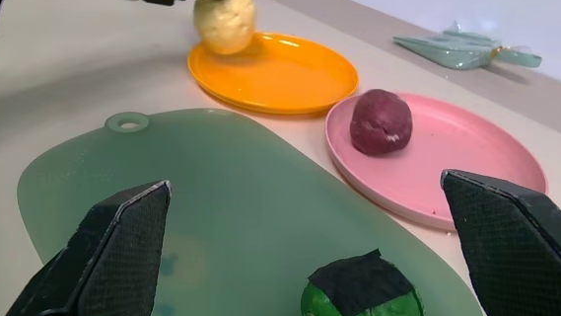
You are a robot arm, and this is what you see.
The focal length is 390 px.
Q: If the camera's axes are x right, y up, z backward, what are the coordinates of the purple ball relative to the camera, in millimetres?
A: (93, 34, -323)
